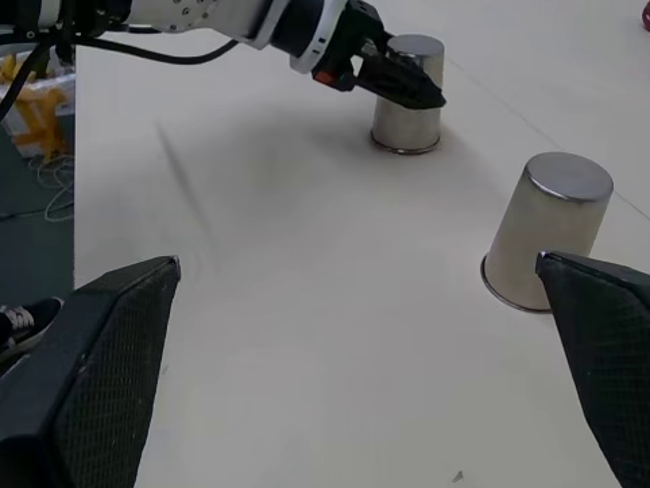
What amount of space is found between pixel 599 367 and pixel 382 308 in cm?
22.9

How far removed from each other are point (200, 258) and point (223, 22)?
15.4cm

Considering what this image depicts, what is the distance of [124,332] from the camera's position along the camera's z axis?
0.242 ft

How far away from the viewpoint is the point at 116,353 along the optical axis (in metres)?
0.071

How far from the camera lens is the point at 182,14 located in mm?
317

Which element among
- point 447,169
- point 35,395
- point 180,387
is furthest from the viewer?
point 447,169

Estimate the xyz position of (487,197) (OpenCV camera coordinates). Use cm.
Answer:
(11.8, -3.4, 39.2)

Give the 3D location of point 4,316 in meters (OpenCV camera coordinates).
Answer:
(-0.690, 0.156, 1.120)

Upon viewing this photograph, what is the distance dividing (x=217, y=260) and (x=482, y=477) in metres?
0.192

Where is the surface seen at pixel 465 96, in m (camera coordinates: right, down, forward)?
(0.133, -0.140, 0.503)

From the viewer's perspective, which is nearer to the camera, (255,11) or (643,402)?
(643,402)

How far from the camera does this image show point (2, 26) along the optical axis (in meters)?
0.268

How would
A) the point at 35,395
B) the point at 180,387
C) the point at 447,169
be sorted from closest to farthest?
the point at 35,395
the point at 180,387
the point at 447,169

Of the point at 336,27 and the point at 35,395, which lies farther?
the point at 336,27

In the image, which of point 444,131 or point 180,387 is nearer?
point 180,387

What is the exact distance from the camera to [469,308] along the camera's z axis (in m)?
0.315

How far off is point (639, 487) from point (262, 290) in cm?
25.8

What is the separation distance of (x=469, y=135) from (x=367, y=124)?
87 mm

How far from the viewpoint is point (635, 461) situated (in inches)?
2.97

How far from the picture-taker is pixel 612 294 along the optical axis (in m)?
0.081

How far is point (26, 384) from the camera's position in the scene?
0.195 ft

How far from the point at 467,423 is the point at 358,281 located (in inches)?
4.11

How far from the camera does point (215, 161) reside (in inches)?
16.38
